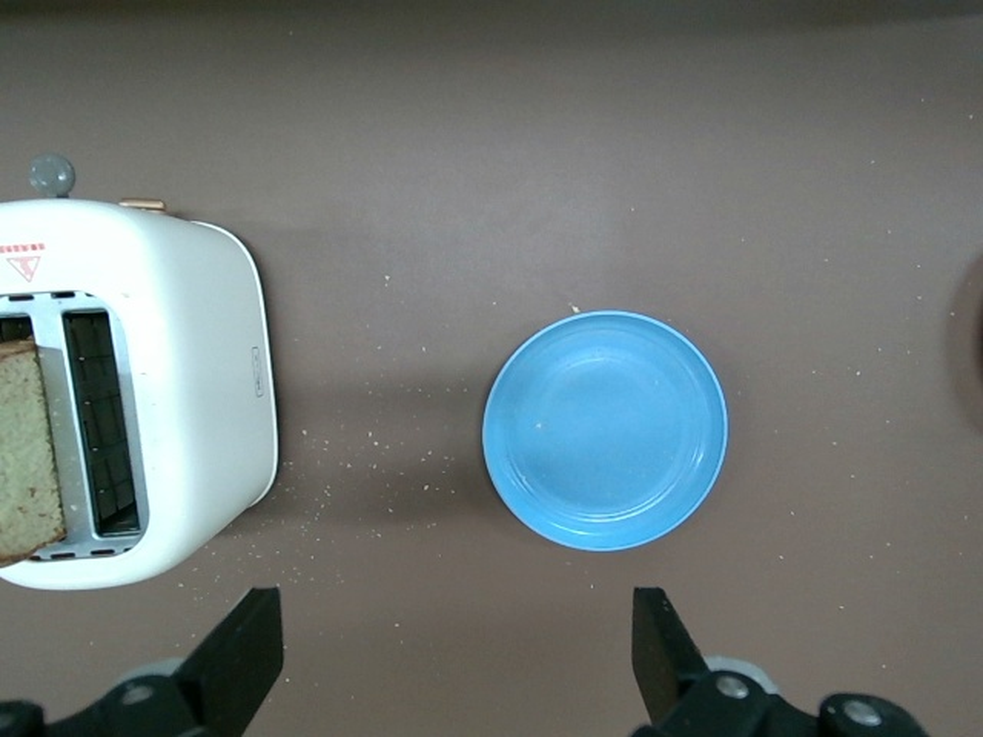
Which half of the picture (right or left) would you mask so that the white toaster located at (185, 384) disappears? Answer: left
Suppose the gripper grabbed at its current spot and missed the white toaster located at (185, 384); from the camera's view, was the miss to the left or right of the white toaster located at (185, 384)? Answer: right
